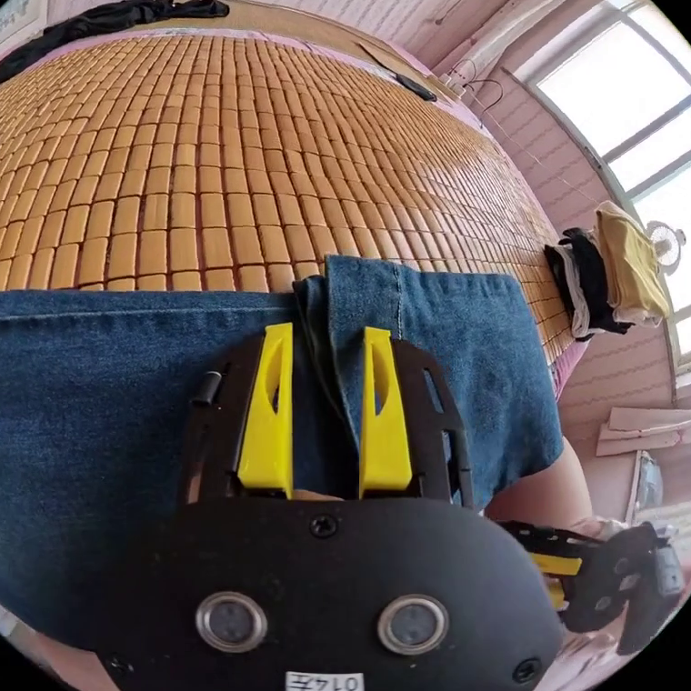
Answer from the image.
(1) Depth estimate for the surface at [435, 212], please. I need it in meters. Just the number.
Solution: 0.325
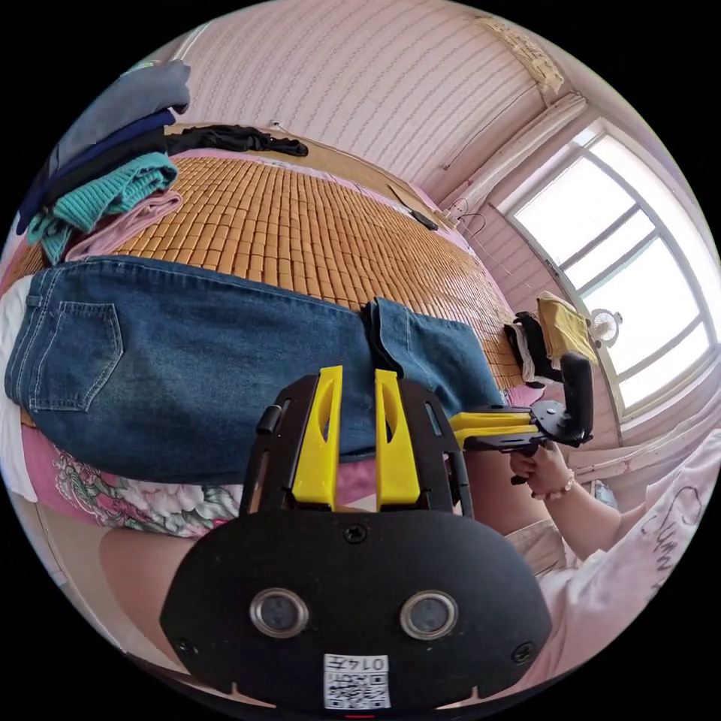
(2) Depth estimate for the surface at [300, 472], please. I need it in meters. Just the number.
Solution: 0.067
